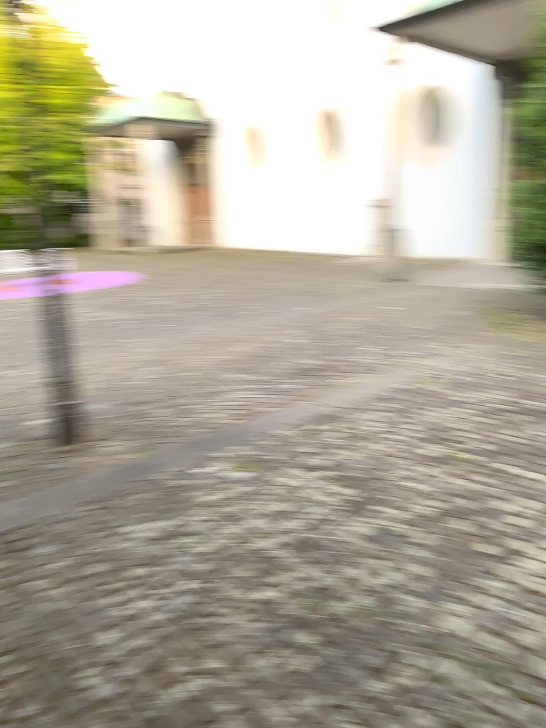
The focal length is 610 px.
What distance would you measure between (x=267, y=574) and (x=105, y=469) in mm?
1632

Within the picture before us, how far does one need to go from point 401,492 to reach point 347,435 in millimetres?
907

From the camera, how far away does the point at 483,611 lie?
2.22m

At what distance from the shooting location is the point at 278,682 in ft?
6.35

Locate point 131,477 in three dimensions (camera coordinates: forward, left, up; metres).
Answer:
(3.61, 0.85, -0.69)

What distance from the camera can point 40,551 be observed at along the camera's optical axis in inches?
113

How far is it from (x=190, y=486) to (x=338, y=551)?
110 cm

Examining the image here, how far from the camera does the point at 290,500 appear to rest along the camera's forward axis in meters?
3.19

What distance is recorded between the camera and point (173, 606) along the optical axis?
2.38m

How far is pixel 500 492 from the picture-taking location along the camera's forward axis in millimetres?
3125

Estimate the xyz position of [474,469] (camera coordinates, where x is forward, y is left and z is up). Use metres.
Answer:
(3.41, -1.13, -0.60)

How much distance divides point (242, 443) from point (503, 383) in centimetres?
225

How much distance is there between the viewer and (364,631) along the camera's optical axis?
7.08 feet

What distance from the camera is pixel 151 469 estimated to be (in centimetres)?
374

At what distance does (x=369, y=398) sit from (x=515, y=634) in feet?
9.05

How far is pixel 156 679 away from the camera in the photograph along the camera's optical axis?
198 centimetres

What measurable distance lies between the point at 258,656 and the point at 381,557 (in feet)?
2.51

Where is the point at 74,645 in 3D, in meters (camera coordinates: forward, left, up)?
(2.19, 0.72, -1.03)
